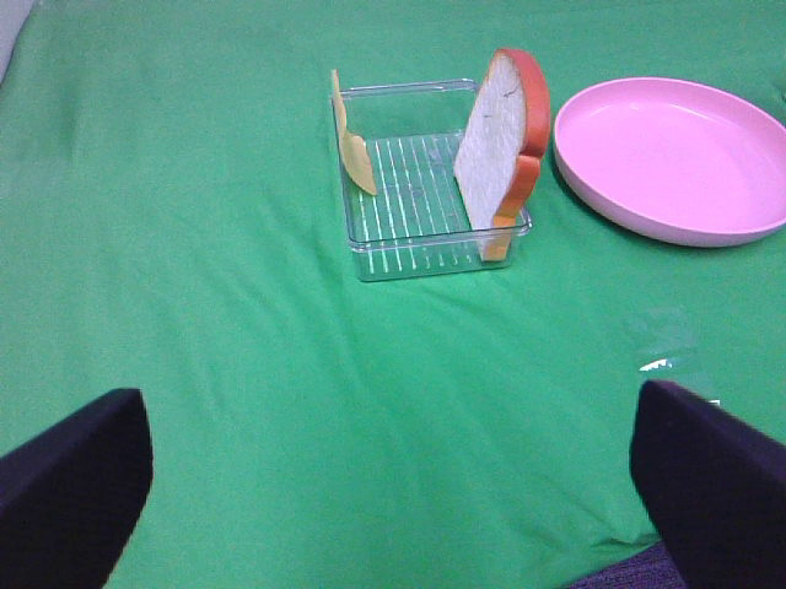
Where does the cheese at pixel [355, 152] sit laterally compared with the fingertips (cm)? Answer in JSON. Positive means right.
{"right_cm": -2.5}
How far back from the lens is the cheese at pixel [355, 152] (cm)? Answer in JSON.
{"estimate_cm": 53.1}
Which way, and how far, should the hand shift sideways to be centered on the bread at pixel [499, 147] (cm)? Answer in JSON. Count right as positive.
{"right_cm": 8.3}
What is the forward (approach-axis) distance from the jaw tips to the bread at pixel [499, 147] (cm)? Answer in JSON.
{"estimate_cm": 33.8}
